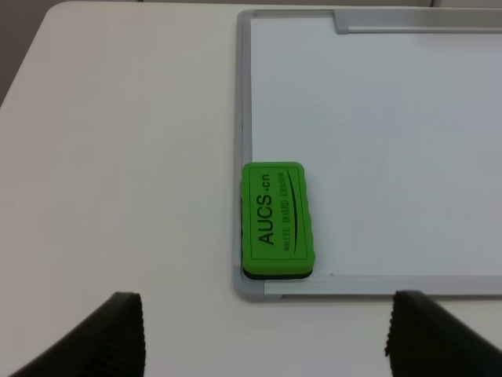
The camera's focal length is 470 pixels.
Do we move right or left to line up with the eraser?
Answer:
Right, that's it.
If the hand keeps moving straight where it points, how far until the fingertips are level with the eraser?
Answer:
That'd be 26.9 cm.
